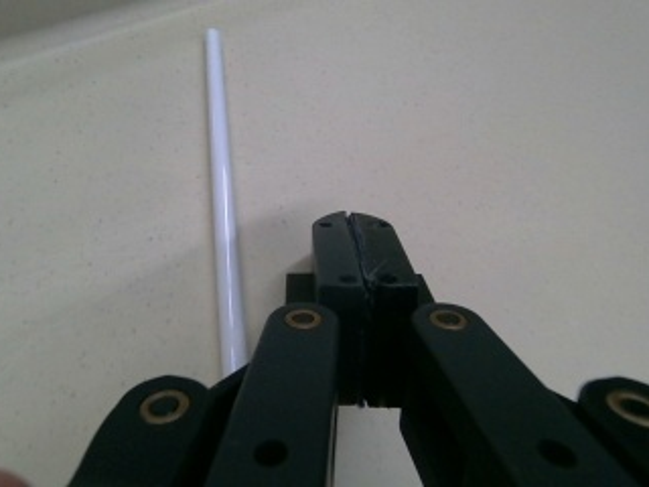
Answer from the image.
What's the front-to-back distance from the point at column 185, row 388 to the white chopstick at column 222, row 203, relative to the camera (millimeters)? Leave out the unit.
49
What depth does the camera see the point at column 140, row 177 at (millimeters)? Leave out the unit.
103
Which of the two, the point at column 37, row 31 or the point at column 530, row 104, is further from the camera?
point at column 530, row 104
From where this photo was taken, how far away is the point at column 493, row 319 (millimeters)? Leave out the unit.
128
Tell me the distance from the viewpoint to the point at column 102, row 43. Report lengths in millimeters. Leave out the unit.
110
Next, the distance between the white chopstick at column 222, row 203 and the point at column 185, row 388. Report lengths in millimeters. Leave out the unit.
58
Camera-to-point at column 203, row 457 range (millimeters)? Leave out the unit.
54
